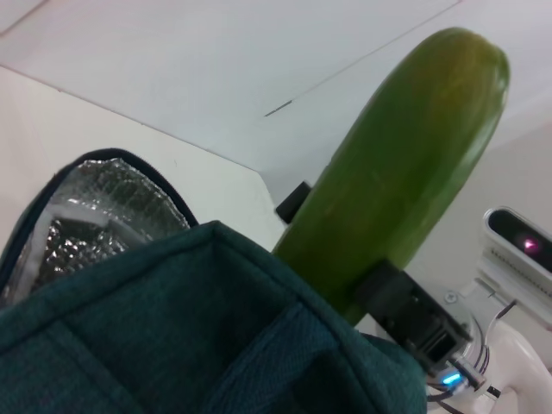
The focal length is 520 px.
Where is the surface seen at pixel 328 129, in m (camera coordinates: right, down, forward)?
(0.095, -0.132, 0.869)

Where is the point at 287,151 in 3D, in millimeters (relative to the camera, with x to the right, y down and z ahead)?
(29, -100, 902)

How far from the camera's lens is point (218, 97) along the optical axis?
63.3cm

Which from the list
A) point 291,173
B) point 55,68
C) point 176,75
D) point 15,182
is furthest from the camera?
point 291,173

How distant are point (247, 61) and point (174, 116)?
0.393 ft

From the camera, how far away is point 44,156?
446mm

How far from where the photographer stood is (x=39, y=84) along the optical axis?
0.483m

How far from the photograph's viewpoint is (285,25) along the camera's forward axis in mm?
539

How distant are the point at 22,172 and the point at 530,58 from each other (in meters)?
0.830

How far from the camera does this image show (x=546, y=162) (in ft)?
4.831

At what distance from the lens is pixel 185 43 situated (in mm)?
508

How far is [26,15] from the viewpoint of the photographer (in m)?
0.403

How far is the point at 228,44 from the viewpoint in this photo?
0.535m

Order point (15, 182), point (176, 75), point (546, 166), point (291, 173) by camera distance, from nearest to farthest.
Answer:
point (15, 182)
point (176, 75)
point (291, 173)
point (546, 166)

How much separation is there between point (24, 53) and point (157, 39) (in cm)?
11.3

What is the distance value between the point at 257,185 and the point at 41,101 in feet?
1.615

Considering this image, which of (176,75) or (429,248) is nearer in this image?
(176,75)

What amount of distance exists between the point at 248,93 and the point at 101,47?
220 mm

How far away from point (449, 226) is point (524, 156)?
0.279 meters

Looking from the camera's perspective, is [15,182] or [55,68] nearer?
[15,182]

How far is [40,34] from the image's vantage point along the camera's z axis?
42.9 centimetres

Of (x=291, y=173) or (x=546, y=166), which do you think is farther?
(x=546, y=166)

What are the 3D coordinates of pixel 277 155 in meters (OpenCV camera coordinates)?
(0.011, -0.092, 0.902)
